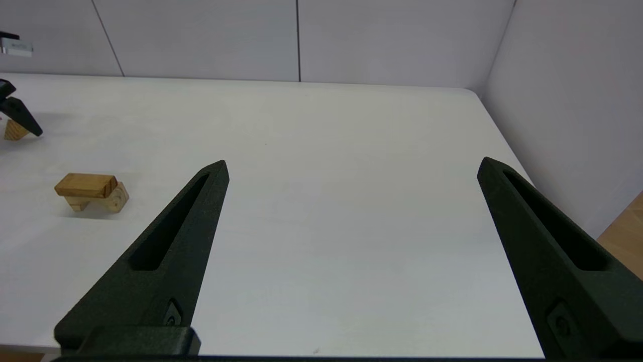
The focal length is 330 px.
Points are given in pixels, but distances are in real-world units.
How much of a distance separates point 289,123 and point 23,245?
38.5 centimetres

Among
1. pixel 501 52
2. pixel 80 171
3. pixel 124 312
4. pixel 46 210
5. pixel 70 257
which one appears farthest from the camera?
pixel 501 52

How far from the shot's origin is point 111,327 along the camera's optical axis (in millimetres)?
61

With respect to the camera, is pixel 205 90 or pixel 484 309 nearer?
pixel 484 309

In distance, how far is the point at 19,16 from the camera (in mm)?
625

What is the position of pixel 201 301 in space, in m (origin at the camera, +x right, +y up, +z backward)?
(-0.118, -0.116, -0.314)

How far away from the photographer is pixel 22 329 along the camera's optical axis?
294 millimetres

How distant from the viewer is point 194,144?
514mm

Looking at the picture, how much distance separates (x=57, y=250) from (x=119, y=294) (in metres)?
0.387

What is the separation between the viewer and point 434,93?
656mm

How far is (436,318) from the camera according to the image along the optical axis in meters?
0.304

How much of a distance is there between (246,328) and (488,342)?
0.217m

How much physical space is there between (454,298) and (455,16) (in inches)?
19.61

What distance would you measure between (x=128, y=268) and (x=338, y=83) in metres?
0.652

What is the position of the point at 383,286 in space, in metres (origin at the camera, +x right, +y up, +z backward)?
(0.062, -0.105, -0.329)

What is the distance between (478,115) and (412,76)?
6.07 inches

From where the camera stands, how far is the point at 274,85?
0.677 metres

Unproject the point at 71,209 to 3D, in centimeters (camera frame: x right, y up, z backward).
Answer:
(-31.6, -3.4, -40.5)

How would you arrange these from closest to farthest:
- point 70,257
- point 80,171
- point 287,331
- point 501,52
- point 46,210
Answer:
point 287,331 → point 70,257 → point 46,210 → point 80,171 → point 501,52

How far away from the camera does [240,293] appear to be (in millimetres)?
321

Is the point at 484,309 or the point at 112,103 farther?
the point at 112,103

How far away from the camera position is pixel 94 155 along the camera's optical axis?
490 mm

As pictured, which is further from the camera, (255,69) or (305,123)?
(255,69)
